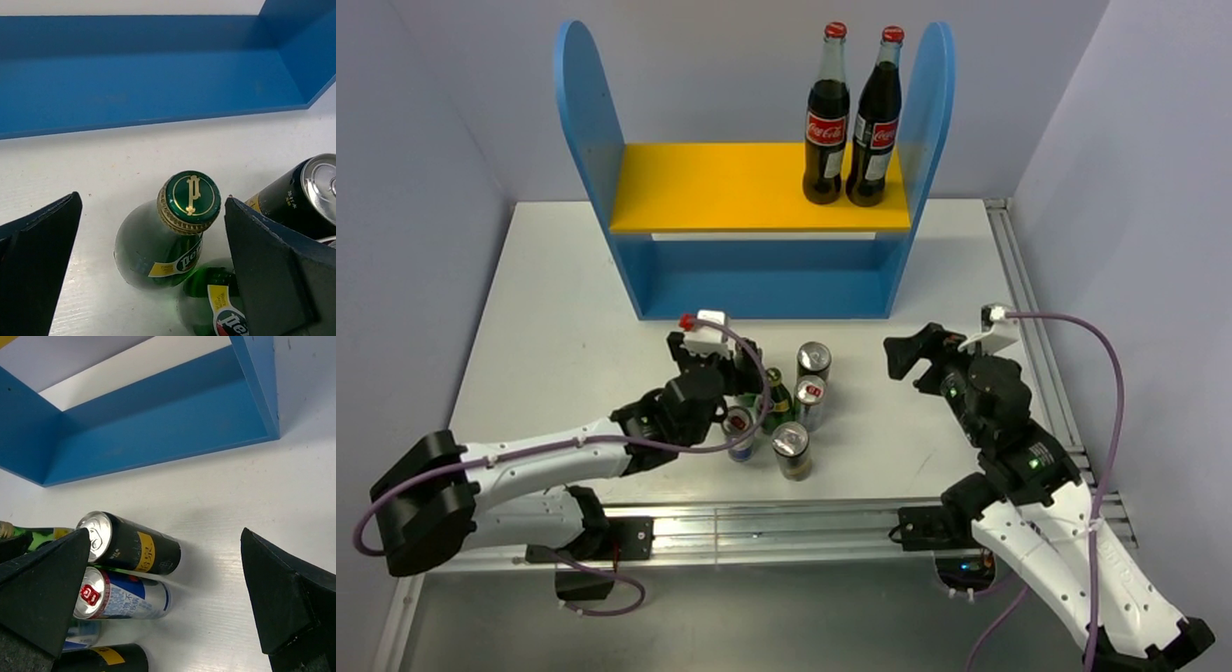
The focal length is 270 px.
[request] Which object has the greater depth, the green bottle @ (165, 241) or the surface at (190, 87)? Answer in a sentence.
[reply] The surface at (190, 87) is the more distant one.
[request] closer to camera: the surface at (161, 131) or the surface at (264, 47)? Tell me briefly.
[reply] The surface at (161, 131), by the look of it.
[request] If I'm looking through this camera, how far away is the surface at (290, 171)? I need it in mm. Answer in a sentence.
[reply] I'd say 205 millimeters.
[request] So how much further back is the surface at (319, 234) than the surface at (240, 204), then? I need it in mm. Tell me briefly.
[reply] Looks like 57 millimeters.
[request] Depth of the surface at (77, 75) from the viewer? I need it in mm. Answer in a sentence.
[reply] That's 358 millimeters.
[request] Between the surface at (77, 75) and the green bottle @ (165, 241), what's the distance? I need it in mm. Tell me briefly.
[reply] approx 288 millimeters
